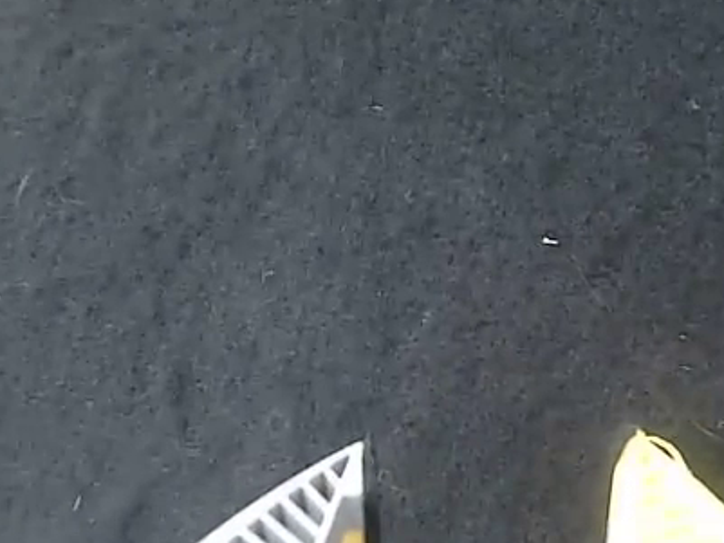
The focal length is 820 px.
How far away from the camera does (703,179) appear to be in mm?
170

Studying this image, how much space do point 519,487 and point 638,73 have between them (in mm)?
96

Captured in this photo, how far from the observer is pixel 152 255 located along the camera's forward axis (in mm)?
192

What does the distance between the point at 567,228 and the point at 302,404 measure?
67 mm

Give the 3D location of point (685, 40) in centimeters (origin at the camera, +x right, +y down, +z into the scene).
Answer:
(7.2, -5.2, 18.4)

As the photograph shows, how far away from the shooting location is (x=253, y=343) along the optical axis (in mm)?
177

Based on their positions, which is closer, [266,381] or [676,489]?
[676,489]

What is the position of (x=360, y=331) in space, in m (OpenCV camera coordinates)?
(0.000, 0.013, 0.173)

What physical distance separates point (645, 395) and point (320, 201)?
82mm

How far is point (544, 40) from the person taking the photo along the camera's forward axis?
19.2 centimetres

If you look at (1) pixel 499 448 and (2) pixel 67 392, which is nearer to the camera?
(1) pixel 499 448

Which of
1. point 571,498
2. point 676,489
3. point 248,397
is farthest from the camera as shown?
point 248,397

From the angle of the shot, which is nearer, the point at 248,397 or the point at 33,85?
the point at 248,397

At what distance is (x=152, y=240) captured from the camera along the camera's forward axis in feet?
0.634

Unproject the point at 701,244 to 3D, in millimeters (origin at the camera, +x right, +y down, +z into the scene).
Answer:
(69, -6, 164)

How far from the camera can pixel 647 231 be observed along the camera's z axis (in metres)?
0.168

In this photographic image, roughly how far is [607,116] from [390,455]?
0.288 ft

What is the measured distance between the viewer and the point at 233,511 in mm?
164

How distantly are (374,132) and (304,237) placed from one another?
0.098 ft

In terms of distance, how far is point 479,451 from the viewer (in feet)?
0.516

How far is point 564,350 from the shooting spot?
0.531 feet

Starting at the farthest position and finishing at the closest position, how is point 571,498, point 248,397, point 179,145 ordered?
point 179,145 > point 248,397 > point 571,498

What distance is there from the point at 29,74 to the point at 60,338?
0.075m
